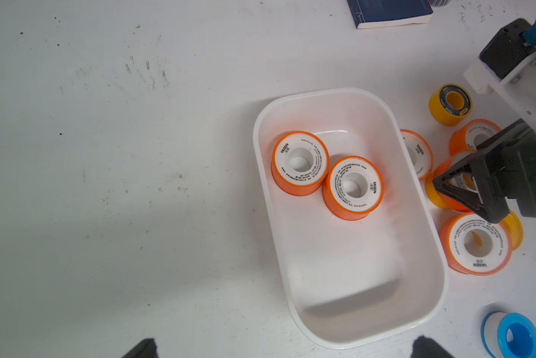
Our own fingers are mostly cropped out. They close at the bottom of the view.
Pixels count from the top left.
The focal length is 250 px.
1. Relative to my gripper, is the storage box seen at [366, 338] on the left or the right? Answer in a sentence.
To reach the storage box seen at [366, 338], the hand has to go right.
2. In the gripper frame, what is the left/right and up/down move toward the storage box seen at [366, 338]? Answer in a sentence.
The gripper should go 2.6 in to the right and 4.4 in down.
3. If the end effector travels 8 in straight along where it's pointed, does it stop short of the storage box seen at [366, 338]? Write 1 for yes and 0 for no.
0
